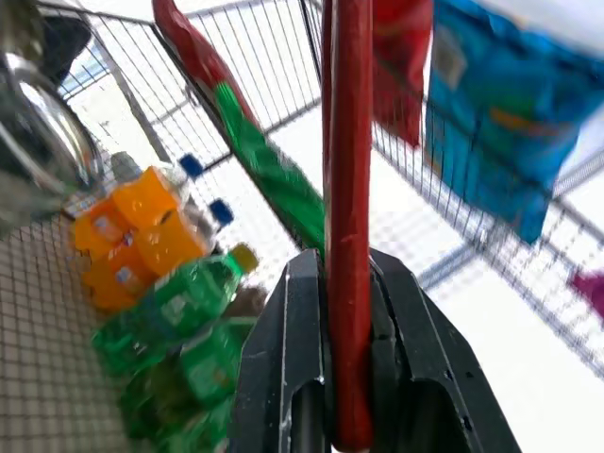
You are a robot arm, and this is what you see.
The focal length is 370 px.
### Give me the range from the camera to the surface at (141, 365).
12.5 in

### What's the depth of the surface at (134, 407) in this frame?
12.0 in

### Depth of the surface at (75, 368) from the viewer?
11.7 in

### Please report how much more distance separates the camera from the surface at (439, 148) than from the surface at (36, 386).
4.4 in

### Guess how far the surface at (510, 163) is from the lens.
11.6 in

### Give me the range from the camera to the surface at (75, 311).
13.4 in

